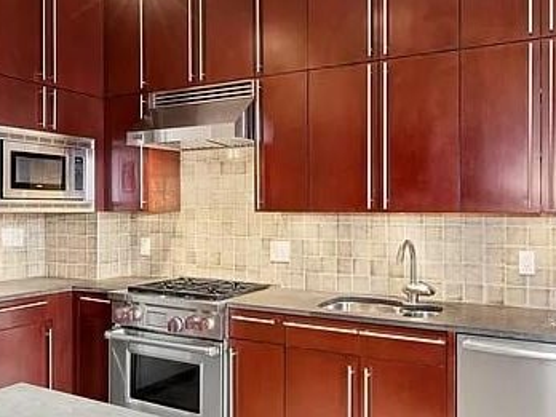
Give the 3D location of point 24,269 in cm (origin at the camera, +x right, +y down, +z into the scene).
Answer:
(-171, 41, 387)

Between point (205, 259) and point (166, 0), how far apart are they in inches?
64.6

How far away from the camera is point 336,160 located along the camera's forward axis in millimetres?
3056

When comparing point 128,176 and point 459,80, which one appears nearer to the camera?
point 459,80

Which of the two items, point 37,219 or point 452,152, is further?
point 37,219

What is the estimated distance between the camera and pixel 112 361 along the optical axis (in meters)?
3.37

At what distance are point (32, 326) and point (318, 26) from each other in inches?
89.3

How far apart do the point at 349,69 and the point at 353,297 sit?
1.21 metres

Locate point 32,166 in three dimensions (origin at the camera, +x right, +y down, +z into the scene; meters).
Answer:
(-1.41, -0.24, 3.29)

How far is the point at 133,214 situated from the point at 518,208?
256 cm

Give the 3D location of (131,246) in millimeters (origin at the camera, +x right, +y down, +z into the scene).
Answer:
(-1035, 271, 4106)

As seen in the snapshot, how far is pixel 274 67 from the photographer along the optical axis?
10.5ft

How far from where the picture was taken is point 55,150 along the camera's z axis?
11.3ft

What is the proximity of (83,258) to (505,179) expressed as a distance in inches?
104

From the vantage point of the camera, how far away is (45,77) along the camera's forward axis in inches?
133

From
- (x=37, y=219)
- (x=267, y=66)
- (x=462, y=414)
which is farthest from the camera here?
(x=37, y=219)

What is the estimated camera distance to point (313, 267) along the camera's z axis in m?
3.50

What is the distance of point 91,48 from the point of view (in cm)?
368

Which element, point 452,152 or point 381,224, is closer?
point 452,152

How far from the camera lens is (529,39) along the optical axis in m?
2.61

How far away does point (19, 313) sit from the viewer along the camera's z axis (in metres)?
3.15

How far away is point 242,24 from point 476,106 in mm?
1361

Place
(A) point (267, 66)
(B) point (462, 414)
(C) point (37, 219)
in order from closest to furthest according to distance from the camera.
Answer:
(B) point (462, 414)
(A) point (267, 66)
(C) point (37, 219)
